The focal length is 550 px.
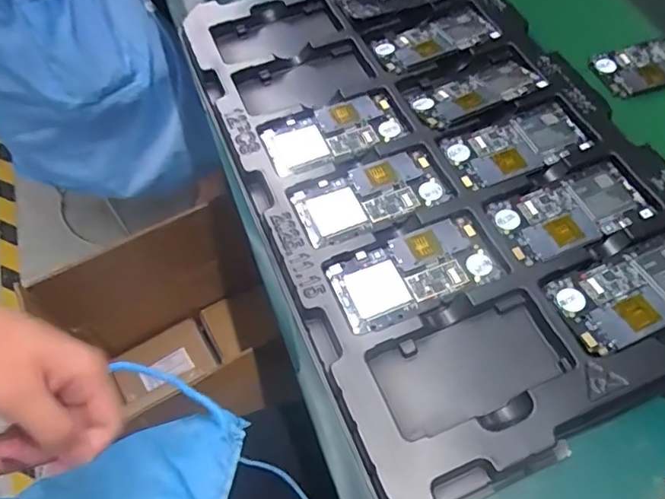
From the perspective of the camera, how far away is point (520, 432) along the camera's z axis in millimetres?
338

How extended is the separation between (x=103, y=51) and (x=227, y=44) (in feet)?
1.463

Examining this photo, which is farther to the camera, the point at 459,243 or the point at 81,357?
the point at 459,243

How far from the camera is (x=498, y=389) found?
36.4 centimetres

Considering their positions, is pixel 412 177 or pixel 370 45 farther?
pixel 370 45

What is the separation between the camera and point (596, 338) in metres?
0.372

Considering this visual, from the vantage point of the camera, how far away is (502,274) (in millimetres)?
415

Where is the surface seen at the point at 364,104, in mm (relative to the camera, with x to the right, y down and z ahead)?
(32, -137, 526)

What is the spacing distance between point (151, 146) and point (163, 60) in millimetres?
166

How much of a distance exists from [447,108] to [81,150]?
818mm

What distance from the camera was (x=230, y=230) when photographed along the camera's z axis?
0.954 metres

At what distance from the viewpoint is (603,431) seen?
352 millimetres

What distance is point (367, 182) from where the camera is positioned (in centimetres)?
48.5

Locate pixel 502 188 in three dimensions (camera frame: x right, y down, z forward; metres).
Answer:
(0.146, -0.052, 0.462)

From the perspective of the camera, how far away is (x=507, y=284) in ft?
1.338

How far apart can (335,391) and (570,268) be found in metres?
0.203

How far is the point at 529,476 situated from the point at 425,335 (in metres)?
0.116

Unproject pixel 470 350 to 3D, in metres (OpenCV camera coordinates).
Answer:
(0.100, 0.073, 0.384)

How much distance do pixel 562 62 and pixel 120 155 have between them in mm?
844

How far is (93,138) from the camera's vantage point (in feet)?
3.498

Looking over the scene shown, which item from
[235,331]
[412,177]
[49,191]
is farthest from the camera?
[49,191]

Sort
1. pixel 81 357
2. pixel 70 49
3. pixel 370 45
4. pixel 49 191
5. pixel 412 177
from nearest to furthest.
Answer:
pixel 81 357 < pixel 412 177 < pixel 370 45 < pixel 70 49 < pixel 49 191

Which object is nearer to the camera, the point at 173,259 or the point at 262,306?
the point at 173,259
